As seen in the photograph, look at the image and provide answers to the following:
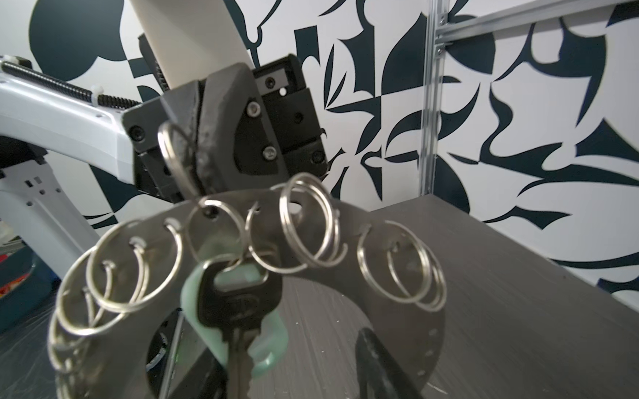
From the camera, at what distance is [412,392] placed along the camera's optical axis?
0.066 meters

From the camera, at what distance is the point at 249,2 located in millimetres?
522

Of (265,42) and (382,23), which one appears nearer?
(265,42)

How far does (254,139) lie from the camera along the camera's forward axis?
0.384 feet

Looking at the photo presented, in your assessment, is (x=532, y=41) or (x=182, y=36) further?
(x=532, y=41)

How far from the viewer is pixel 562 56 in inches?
18.01

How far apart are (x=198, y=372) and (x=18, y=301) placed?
775 millimetres

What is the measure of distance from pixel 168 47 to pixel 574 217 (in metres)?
0.664

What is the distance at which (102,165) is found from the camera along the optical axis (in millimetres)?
229

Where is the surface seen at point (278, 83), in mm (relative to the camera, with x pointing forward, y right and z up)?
(137, -24, 61)

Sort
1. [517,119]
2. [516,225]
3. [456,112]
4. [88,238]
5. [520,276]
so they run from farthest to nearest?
1. [456,112]
2. [516,225]
3. [517,119]
4. [520,276]
5. [88,238]

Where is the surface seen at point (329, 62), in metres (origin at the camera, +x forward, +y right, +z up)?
(0.621, 0.021, 0.322)

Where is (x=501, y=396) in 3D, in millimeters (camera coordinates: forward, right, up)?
(329, 225, -229)

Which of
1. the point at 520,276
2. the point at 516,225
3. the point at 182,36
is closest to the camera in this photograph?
the point at 182,36

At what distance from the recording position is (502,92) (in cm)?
56.1

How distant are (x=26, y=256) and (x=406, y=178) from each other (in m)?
1.158

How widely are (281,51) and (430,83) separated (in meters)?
0.418

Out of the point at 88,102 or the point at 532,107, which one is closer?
the point at 88,102

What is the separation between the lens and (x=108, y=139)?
21.8cm

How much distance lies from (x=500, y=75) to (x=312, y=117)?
1.969ft

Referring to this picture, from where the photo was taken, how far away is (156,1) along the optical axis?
0.105m

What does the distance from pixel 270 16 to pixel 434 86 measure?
466 mm

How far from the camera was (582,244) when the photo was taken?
0.492 meters
